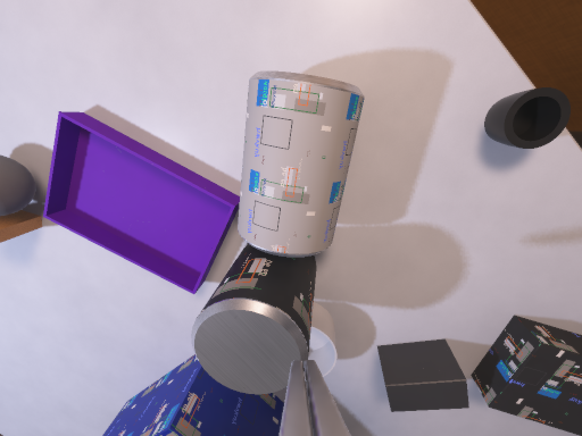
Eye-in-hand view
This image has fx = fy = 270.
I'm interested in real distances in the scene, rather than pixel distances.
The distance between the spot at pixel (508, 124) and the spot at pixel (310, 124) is 5 inches.
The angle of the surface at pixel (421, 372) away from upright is 0 deg.
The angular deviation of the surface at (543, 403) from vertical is 90 deg.
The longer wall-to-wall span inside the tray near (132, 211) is 6 inches.
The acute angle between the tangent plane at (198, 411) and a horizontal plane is 90 deg.
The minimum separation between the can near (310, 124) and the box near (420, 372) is 6 inches.
